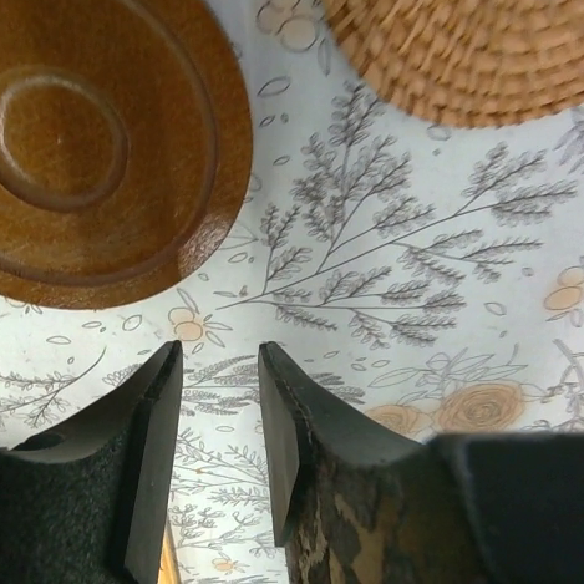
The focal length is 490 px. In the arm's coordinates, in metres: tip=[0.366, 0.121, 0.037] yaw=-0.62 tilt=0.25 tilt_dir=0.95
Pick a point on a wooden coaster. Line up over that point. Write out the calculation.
Wooden coaster: at (50, 135)
Going straight down, the gripper lands at: (220, 292)
Error right in the image ~ -0.045 m
Error up in the image ~ 0.060 m
Image right, in the arm's axes = (cos(yaw), sin(yaw)) = (cos(-0.62), sin(-0.62)) = (0.814, -0.581)
Image up, in the arm's axes = (-sin(yaw), cos(yaw)) = (0.581, 0.814)
Move = error right * image right + error up * image up = -0.045 * (0.814, -0.581) + 0.060 * (0.581, 0.814) = (-0.002, 0.075) m
Target = tip + move = (0.366, 0.121) + (-0.002, 0.075) = (0.364, 0.196) m
Length of the move = sqrt((-0.002)**2 + 0.075**2) = 0.075 m
Lined up already (within 0.02 m)? 0.075 >= 0.02, so no
